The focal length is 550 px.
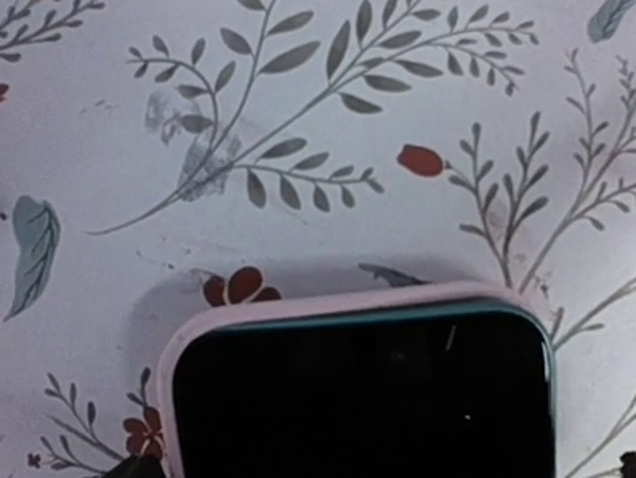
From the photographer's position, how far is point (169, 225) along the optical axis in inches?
4.39

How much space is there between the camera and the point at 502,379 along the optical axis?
92 mm

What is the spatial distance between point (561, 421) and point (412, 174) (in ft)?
0.213

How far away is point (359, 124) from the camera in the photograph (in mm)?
111

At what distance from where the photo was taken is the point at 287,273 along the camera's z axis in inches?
4.37

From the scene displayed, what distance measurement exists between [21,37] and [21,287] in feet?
0.190

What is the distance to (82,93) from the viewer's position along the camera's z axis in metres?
0.112

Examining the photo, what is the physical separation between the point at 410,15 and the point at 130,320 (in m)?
0.089

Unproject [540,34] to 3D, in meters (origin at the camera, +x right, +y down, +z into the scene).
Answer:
(0.049, -0.046, 0.110)

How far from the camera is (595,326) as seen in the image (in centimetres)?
10.9

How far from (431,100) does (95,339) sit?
8.9cm

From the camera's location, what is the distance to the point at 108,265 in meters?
0.112

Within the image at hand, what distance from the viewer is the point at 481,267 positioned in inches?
4.33

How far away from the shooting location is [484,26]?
11.0 centimetres

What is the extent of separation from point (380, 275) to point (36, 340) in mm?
79

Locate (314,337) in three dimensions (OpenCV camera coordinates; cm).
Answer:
(-0.1, 1.7, 9.3)

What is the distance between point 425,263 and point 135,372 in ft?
0.216

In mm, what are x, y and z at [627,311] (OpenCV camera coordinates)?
(70, 17, 109)
